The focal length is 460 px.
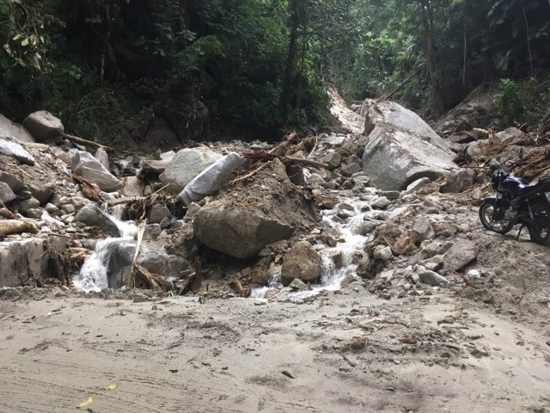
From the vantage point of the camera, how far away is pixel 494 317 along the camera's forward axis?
4.18 metres

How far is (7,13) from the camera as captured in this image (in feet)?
29.0

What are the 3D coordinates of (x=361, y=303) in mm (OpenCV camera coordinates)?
(913, 1022, 4887)

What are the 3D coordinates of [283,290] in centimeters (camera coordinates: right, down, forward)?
(10, 107, 591)

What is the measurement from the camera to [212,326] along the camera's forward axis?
13.4 feet

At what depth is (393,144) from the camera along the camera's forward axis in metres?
10.5

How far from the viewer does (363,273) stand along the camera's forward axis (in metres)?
6.17

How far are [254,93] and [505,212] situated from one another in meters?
11.7

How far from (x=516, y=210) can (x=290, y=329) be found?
3373 mm

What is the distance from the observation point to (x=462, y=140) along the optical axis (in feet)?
47.9

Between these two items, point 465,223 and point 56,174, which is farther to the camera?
point 56,174

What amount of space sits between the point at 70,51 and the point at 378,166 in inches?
384

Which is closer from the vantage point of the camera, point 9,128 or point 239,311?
point 239,311

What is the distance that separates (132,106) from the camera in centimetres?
1455

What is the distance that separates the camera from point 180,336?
153 inches

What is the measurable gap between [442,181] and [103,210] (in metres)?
6.44

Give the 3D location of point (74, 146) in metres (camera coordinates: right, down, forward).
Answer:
(-4.68, -1.39, 10.78)

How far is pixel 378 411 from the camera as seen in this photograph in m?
2.71

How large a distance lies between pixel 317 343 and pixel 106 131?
11.2 meters

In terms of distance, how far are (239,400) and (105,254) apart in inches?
194

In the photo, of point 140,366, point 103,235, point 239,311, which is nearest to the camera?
point 140,366

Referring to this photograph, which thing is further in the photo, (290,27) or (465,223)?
(290,27)

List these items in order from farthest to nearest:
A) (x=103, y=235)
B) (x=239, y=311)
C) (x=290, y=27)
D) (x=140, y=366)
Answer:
(x=290, y=27) > (x=103, y=235) > (x=239, y=311) > (x=140, y=366)
